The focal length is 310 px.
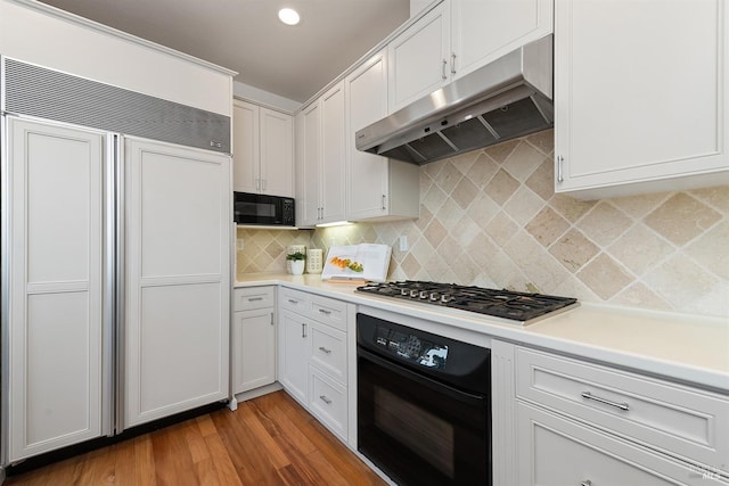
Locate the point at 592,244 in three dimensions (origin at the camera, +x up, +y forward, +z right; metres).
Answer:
(-0.01, 1.36, 1.01)

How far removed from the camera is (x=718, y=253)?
1086 millimetres

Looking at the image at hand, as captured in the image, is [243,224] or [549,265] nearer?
[549,265]

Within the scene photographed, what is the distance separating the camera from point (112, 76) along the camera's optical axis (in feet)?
5.76

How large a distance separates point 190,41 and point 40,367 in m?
2.30

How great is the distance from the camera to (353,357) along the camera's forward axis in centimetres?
165

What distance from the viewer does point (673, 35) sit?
3.04 ft

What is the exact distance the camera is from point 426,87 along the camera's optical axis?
1.65 metres

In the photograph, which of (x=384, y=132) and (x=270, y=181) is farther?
(x=270, y=181)

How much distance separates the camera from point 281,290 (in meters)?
2.36

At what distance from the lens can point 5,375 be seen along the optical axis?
1.48 meters

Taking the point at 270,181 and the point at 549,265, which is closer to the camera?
the point at 549,265

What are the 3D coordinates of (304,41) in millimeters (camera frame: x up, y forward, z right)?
(1508, 2297, -447)

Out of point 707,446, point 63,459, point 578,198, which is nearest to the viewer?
point 707,446

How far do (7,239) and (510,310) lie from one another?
229cm

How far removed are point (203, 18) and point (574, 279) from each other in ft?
8.94

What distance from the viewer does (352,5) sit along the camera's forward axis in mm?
1948

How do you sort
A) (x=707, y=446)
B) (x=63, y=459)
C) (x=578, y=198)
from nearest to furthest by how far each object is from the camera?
(x=707, y=446)
(x=578, y=198)
(x=63, y=459)

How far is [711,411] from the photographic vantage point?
2.23ft

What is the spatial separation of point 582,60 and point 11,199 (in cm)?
257

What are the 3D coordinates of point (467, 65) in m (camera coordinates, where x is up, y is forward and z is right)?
(0.84, 1.46, 0.49)

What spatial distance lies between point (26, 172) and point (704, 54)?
2.74 metres

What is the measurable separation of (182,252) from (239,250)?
85 cm
